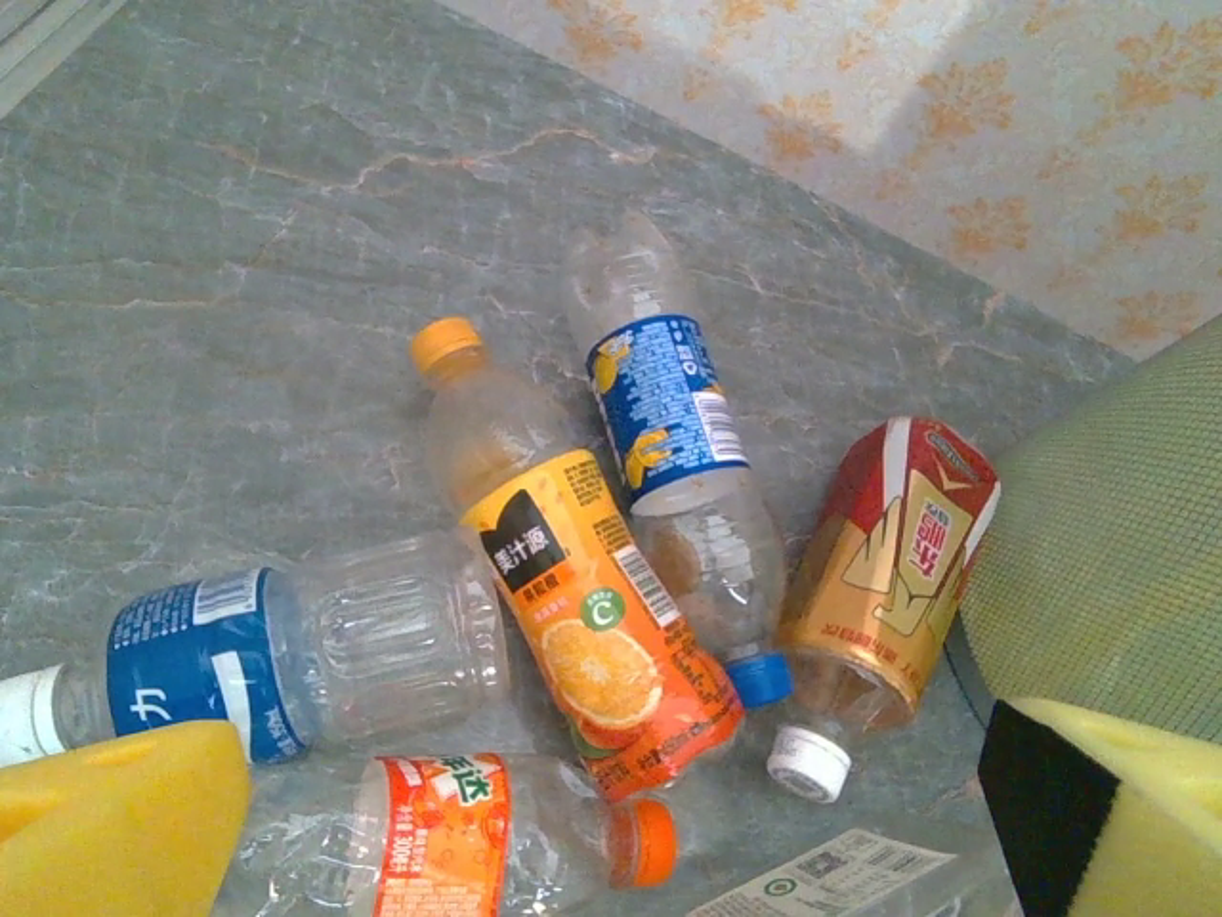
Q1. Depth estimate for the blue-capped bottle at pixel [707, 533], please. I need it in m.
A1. ~0.314 metres

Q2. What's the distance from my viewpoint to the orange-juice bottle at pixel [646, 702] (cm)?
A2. ~26.7 centimetres

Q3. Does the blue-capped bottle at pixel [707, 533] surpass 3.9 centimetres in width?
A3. yes

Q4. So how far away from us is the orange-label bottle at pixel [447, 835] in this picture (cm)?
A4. ~23.5 centimetres

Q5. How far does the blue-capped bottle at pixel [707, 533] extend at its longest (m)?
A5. ~0.226 metres

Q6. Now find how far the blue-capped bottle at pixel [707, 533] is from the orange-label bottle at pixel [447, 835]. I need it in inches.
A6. ~5.9 inches

